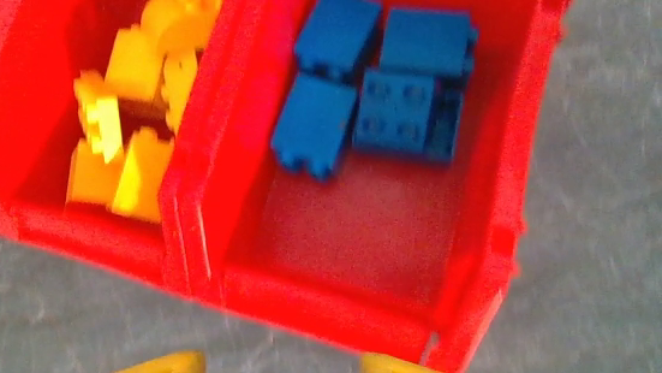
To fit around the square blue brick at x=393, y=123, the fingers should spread 3 centimeters.
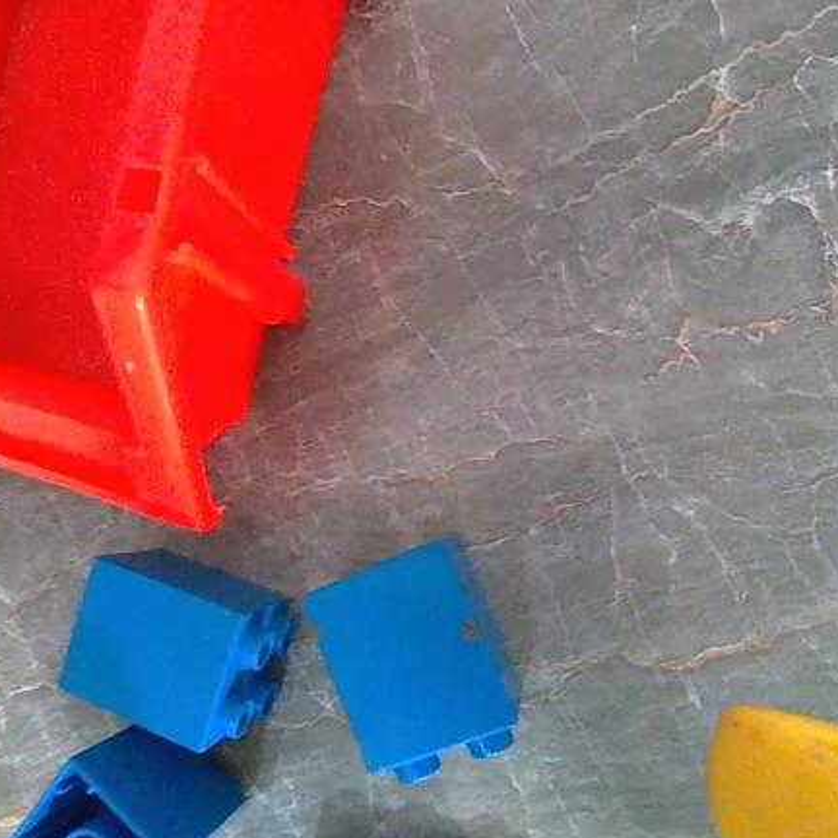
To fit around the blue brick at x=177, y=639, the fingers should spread 5 centimeters.
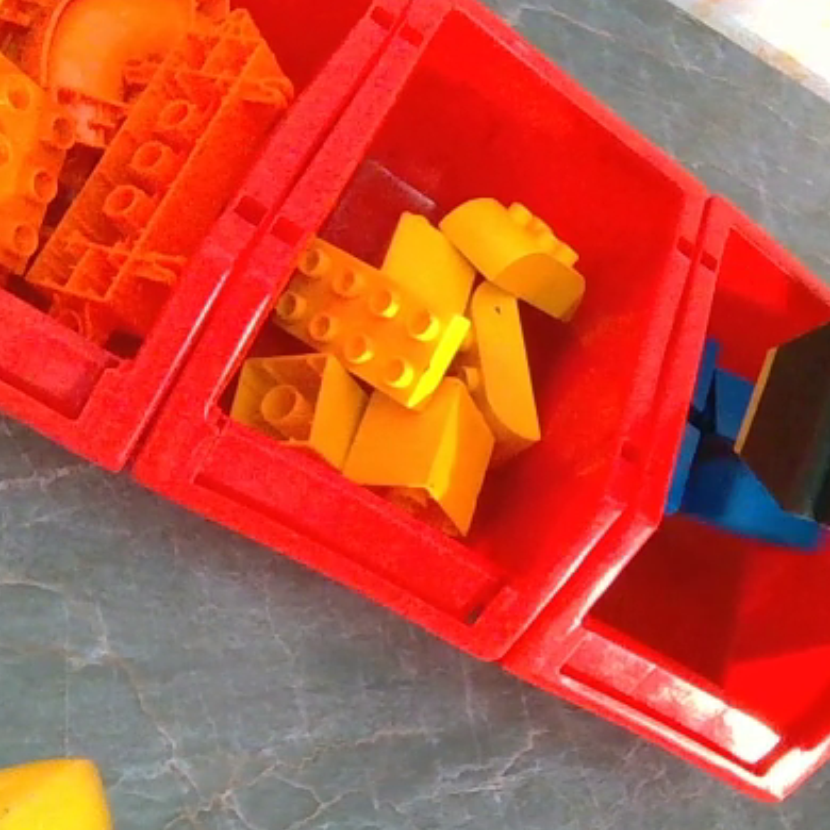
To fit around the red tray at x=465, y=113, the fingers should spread 12 centimeters.
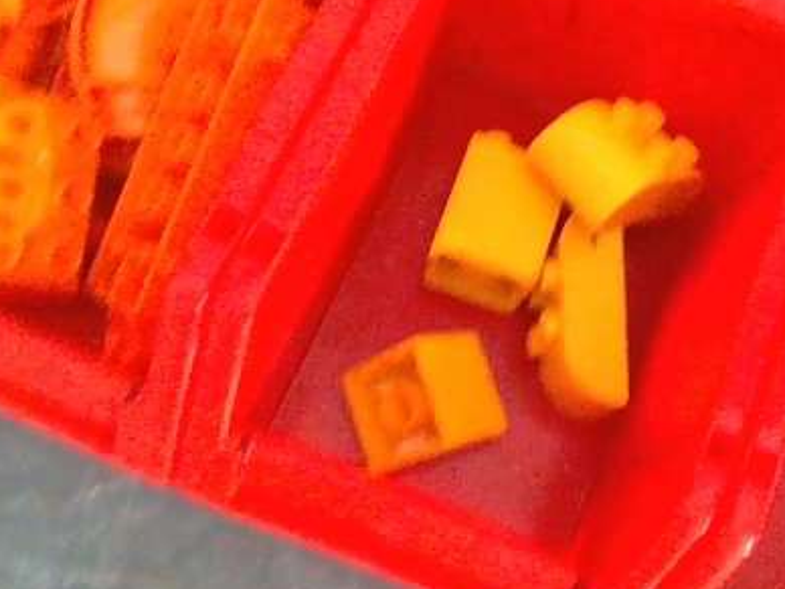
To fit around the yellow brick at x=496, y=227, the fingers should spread 3 centimeters.
